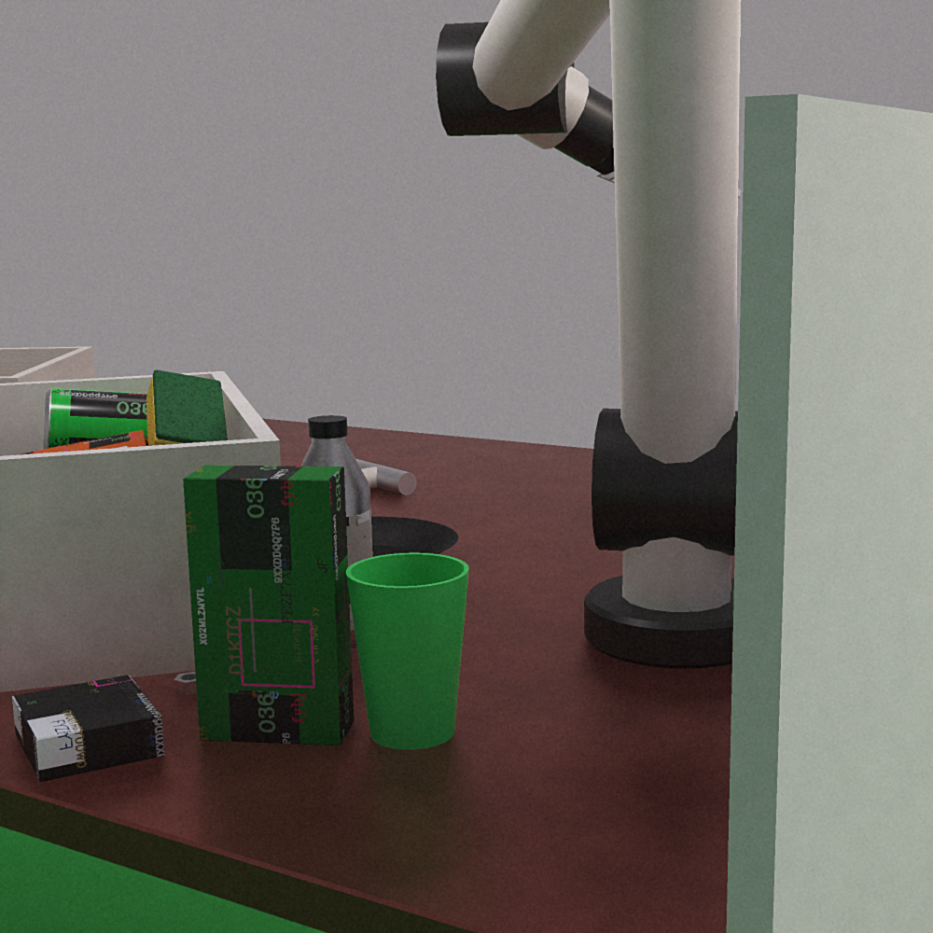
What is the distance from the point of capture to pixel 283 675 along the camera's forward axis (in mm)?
866

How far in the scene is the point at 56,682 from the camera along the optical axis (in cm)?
98.6

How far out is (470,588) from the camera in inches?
47.34

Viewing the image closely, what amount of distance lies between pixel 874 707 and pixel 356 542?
0.46 meters

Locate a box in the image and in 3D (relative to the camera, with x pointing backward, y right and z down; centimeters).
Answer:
[87,727], at (-83.7, -23.4, 16.1)

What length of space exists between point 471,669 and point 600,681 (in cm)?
9.7

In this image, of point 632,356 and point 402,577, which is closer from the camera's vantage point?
point 402,577

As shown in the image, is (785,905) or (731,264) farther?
(731,264)

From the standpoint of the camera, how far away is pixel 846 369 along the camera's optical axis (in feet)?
1.91

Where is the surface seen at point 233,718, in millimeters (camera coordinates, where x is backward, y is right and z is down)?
(-877, -151, 163)

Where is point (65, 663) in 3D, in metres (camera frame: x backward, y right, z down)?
(-0.985, -0.291, 0.144)

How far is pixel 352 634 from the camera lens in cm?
105.1

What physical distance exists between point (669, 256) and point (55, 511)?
0.47 m

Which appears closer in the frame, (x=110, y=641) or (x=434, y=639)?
(x=434, y=639)

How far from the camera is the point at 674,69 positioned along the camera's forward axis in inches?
33.99

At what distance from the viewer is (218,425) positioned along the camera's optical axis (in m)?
1.14

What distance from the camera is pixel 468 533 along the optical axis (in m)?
1.39

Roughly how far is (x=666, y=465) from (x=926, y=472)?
268 millimetres
